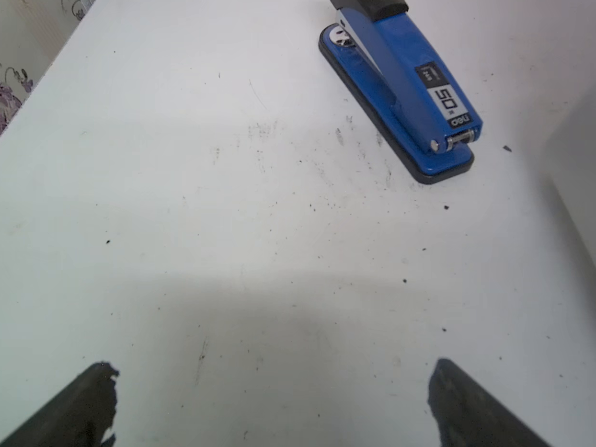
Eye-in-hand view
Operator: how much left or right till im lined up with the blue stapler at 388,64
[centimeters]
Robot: Something like 7 cm to the right.
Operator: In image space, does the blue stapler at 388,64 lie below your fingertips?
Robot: No.
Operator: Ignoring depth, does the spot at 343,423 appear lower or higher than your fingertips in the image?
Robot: In the image, the spot at 343,423 appears lower than the fingertips.
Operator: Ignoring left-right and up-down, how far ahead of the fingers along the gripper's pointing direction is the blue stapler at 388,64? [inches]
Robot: 6 in ahead.
